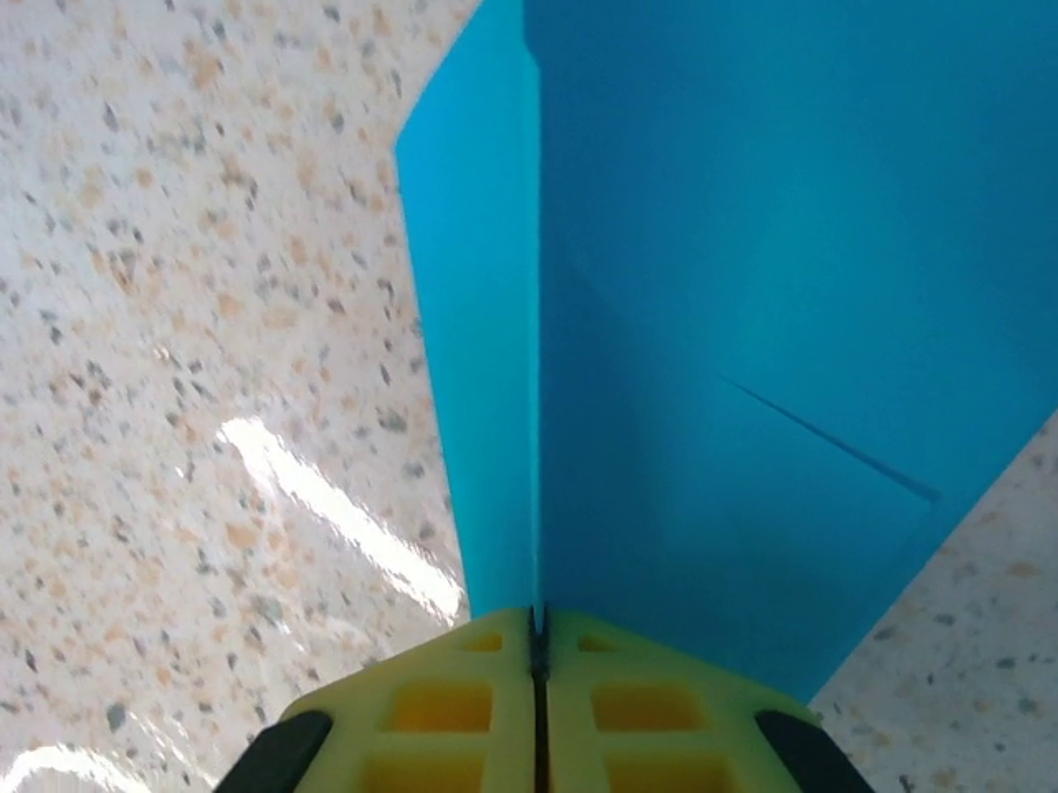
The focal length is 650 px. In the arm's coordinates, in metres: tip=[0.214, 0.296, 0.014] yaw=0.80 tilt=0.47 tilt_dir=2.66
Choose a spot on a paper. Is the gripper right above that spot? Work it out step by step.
Paper: pixel (744, 298)
Where the gripper would land: (547, 627)
Gap right in the image ≈ 0.029 m
Gap up in the image ≈ 0.049 m
Image right, in the arm's axes = (cos(yaw), sin(yaw)) = (cos(0.80), sin(0.80)) = (0.697, 0.717)
Image up, in the arm's axes = (-sin(yaw), cos(yaw)) = (-0.717, 0.697)
Move = gap right * image right + gap up * image up = 0.029 * (0.697, 0.717) + 0.049 * (-0.717, 0.697) = (-0.015, 0.055) m
Target = tip + move = (0.214, 0.296) + (-0.015, 0.055) = (0.199, 0.351) m
Length of the move = sqrt((-0.015)^2 + 0.055^2) = 0.057 m
Lined up (within 0.02 m)? 0.057 >= 0.02, so no
